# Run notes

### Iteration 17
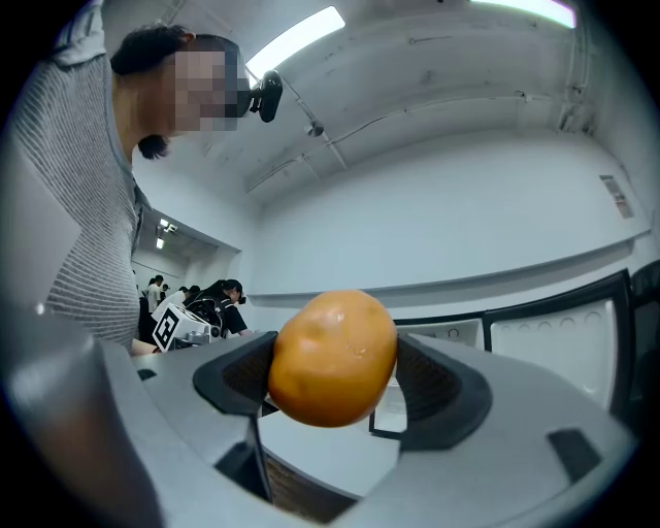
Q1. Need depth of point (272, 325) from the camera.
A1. 5.9 ft.

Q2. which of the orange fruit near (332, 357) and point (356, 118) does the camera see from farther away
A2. Point (356, 118).

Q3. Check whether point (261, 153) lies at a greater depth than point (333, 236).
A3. Yep.


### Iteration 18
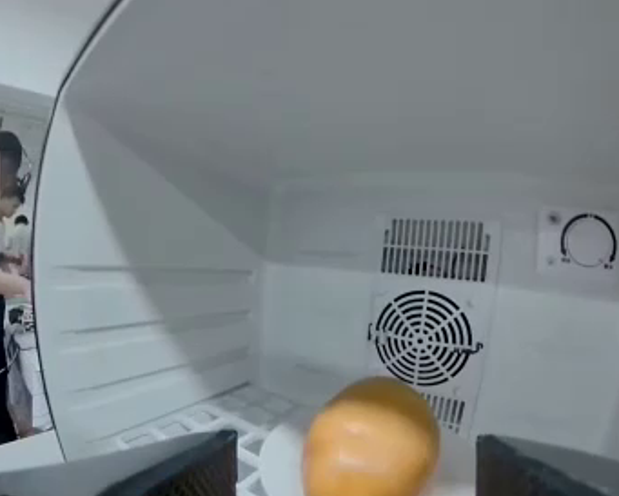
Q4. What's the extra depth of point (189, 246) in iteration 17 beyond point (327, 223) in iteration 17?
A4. 6.7 ft.

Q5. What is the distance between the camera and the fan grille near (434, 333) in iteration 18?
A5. 0.7 ft.

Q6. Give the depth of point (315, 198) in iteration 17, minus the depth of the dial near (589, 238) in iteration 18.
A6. 6.1 ft.

